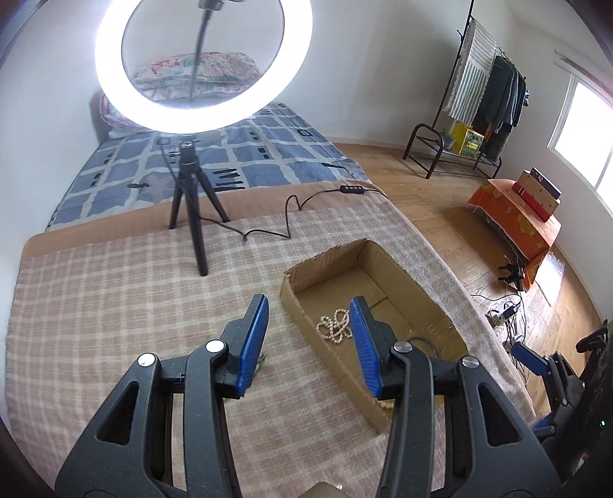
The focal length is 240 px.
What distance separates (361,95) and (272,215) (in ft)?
5.187

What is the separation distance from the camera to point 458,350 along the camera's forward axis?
272 mm

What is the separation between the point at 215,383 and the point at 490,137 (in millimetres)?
2726

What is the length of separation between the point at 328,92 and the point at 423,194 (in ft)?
3.212

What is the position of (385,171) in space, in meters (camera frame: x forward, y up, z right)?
(1.581, 0.503, 0.561)

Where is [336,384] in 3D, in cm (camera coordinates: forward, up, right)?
(26.6, -18.5, 3.8)

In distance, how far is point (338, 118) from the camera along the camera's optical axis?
64.45 inches

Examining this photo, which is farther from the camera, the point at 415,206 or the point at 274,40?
the point at 415,206

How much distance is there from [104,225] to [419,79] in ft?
7.509

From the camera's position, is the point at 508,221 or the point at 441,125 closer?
the point at 508,221

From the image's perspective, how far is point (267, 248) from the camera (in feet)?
1.366

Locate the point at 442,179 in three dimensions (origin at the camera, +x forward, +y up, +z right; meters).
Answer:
(1.776, 0.546, 1.180)

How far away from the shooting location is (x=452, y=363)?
0.222ft

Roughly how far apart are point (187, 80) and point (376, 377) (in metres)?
0.324

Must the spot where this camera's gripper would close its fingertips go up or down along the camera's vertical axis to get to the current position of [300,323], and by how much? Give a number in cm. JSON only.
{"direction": "down", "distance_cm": 7.0}

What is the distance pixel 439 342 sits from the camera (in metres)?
0.304

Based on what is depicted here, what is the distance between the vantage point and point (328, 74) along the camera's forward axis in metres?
1.339

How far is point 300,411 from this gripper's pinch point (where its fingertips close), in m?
0.201

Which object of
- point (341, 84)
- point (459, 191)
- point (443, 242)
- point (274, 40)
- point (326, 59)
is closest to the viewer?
point (274, 40)

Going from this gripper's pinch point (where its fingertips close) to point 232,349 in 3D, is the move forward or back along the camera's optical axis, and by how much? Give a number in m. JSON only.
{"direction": "back", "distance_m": 0.054}

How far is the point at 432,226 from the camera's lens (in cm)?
119.4

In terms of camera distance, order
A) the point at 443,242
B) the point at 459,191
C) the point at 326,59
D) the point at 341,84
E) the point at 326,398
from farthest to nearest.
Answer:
1. the point at 459,191
2. the point at 341,84
3. the point at 326,59
4. the point at 443,242
5. the point at 326,398

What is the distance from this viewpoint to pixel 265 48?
0.699 feet

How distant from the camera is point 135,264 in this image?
328mm

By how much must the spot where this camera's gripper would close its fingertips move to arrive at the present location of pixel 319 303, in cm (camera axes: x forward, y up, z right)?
(21.5, -5.8, 1.8)

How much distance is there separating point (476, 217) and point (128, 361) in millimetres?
1937

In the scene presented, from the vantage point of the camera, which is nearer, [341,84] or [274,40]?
[274,40]
